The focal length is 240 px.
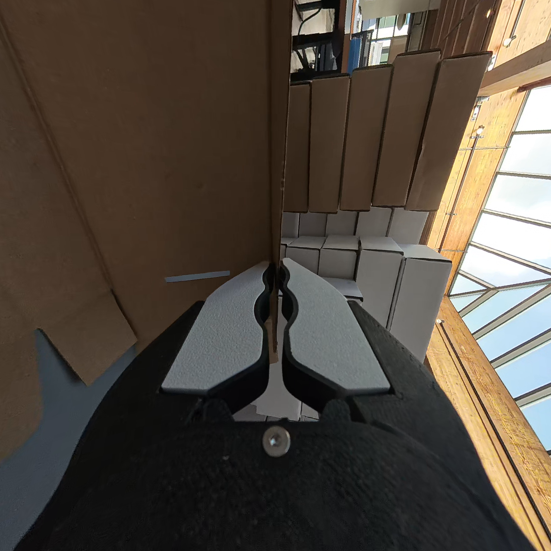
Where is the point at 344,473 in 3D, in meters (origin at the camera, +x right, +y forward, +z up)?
(0.013, 0.045, -0.038)

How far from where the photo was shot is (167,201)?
0.12 m

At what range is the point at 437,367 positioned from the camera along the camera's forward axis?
464.8cm

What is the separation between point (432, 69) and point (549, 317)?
6.55m

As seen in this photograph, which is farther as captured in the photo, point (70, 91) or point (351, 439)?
point (70, 91)

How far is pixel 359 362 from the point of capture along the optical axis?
71 millimetres

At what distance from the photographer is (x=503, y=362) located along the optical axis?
15.401 ft

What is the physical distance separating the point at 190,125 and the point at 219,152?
0.049ft

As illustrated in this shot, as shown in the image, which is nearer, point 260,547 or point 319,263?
point 260,547

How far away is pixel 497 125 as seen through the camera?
4.84 m

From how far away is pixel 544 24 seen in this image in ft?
13.49

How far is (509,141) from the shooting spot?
16.282 feet

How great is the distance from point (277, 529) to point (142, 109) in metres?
0.14

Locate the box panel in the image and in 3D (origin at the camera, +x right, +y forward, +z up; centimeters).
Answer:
(147, 148), at (-5.6, 10.4, 5.6)

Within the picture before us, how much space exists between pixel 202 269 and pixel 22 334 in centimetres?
8.2

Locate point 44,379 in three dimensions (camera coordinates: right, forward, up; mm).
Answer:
(-111, 114, -50)

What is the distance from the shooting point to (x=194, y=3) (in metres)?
0.08
